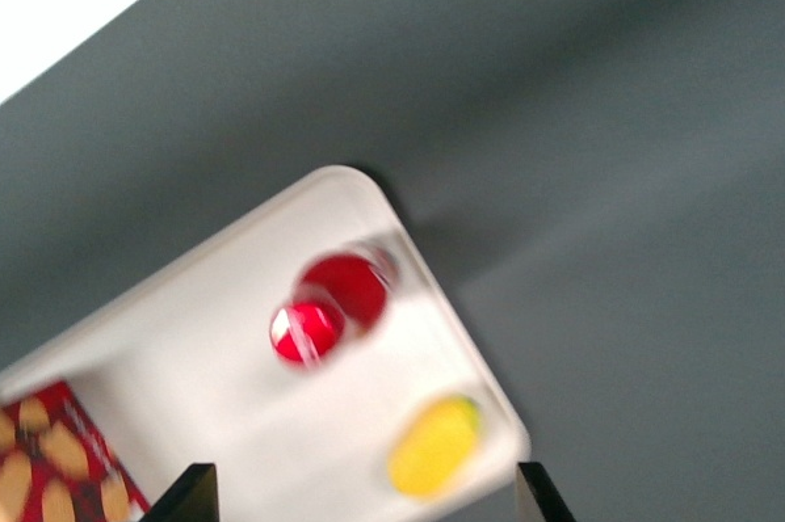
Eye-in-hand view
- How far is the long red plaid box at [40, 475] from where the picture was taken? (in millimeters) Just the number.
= 337
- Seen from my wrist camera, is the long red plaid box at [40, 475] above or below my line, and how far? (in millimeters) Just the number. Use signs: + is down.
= +89
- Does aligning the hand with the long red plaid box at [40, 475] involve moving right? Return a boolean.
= False
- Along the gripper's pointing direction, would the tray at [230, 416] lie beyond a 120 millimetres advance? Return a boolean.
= True
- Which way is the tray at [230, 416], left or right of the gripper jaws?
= left
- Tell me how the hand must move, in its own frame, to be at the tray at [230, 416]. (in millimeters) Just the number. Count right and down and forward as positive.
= [-120, +71, +235]
